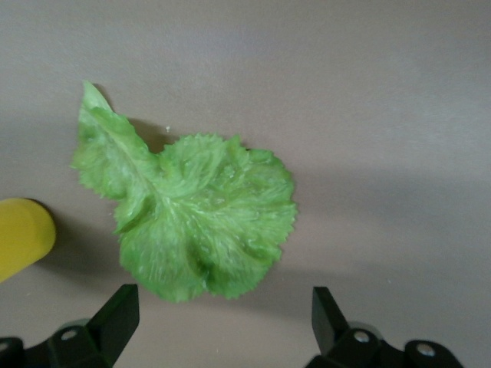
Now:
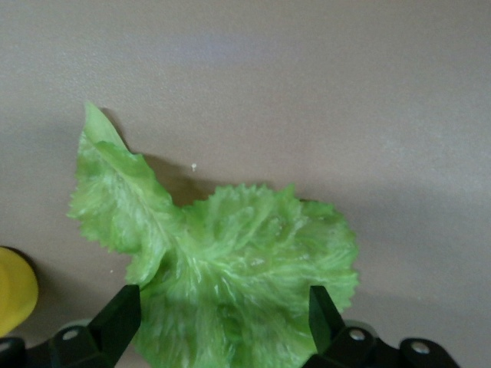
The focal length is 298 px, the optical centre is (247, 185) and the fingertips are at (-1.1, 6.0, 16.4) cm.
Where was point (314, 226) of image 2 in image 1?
[259, 168]
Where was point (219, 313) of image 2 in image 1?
[192, 242]
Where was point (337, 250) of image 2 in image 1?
[276, 184]
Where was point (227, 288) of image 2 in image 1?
[196, 222]
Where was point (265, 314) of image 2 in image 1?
[227, 240]
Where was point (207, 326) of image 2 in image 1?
[184, 252]
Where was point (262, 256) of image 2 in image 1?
[222, 196]
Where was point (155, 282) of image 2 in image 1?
[139, 221]
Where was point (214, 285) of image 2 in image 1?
[186, 221]
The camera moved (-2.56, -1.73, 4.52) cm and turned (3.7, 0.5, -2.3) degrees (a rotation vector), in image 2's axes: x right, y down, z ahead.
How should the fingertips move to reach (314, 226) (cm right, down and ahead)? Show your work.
Match in image 1: (259, 168)
Lens distortion: small
Corrected for the turn = (259, 168) rotated by (-3.7, -0.5, 2.3) degrees = (257, 188)
Disparity in x = 257 - 314 = -57 px
Pixels from centre = 257 - 247 = 10 px
Depth = (focal length * move right - pixels from centre * move ahead) / disparity = (298 * (-2.56) - 10 * 4.52) / (-57) = (-762.88 - 45.2) / (-57) = -808.08 / (-57) = 14.2 cm
Right of the camera = (x - centre x) * depth / focal length = (314 - 247) * 14.2 / 298 = 3.2 cm
Down from the camera = (y - centre y) * depth / focal length = (226 - 185) * 14.2 / 298 = 2.0 cm
From the fingertips = (right, down, depth) - fingertips = (3.2, 2.0, 14.2) - (-1.1, 6.0, 16.4) = (4.3, -4.0, -2.2) cm
Between the fingers? no
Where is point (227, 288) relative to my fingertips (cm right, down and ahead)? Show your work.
Match in image 1: (196, 222)
Lens distortion: small
Corrected for the turn = (196, 222) rotated by (-3.7, -0.5, 2.3) degrees = (191, 240)
Disparity in y = 240 - 288 = -48 px
Pixels from centre = 240 - 185 = 55 px
Depth = (focal length * move down - pixels from centre * move ahead) / disparity = (298 * (-1.73) - 55 * 4.52) / (-48) = (-515.54 - 248.6) / (-48) = -764.14 / (-48) = 15.9 cm
Right of the camera = (x - centre x) * depth / focal length = (227 - 247) * 15.9 / 298 = -1.1 cm
Down from the camera = (y - centre y) * depth / focal length = (288 - 185) * 15.9 / 298 = 5.5 cm
From the fingertips = (right, down, depth) - fingertips = (-1.1, 5.5, 15.9) - (-1.1, 6.0, 16.4) = (0.0, -0.5, -0.5) cm
Between the fingers? yes
